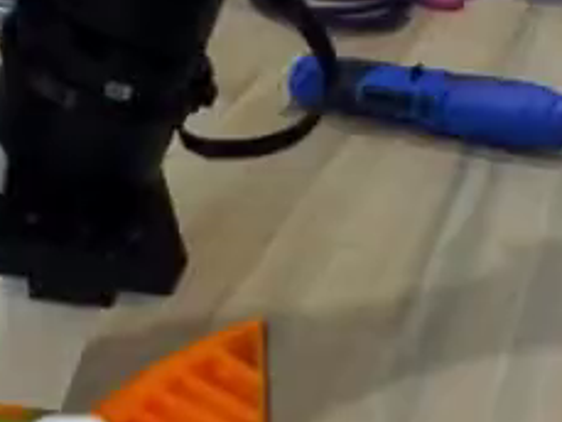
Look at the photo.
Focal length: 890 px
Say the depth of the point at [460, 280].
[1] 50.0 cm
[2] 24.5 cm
1
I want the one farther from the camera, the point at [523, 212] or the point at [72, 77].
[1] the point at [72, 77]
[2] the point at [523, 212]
2
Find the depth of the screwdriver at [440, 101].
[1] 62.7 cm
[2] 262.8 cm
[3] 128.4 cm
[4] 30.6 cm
1
